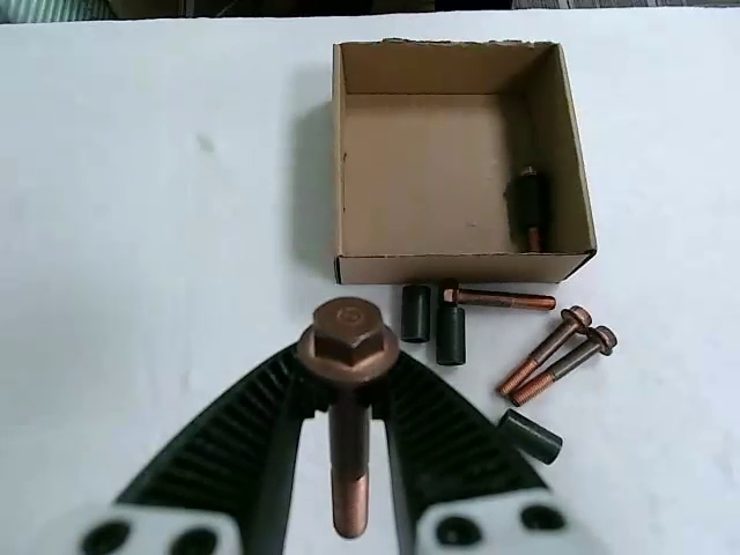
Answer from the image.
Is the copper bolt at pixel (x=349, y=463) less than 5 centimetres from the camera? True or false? false
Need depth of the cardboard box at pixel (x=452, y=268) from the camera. ~33.2 centimetres
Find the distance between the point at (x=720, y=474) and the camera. ~30.9 centimetres
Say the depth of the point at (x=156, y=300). ~34.4 centimetres
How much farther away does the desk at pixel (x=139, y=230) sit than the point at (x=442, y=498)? ~28.1 centimetres
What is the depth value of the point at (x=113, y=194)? ~37.2 centimetres
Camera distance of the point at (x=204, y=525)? ~7.3 centimetres
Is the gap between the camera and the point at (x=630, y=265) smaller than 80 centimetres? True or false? true
